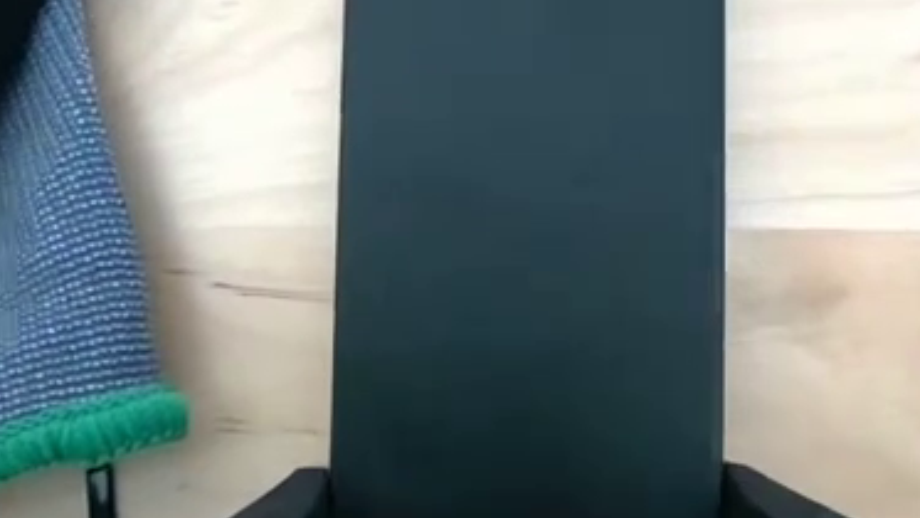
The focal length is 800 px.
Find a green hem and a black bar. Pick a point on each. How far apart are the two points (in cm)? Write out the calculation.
Green hem: pixel (109, 425), depth: about 9.8 cm
Black bar: pixel (526, 450), depth: about 10.1 cm
Difference across the image: about 5.2 cm
Depth difference = 10.1 - 9.8 = 0.3 cm
Straight-line distance = sqrt(difference across the image^2 + depth difference^2) = sqrt(5.2^2 + 0.3^2) = 5.2 cm
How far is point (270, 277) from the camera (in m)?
0.110
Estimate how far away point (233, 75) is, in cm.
11.2
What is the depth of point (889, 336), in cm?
10.4
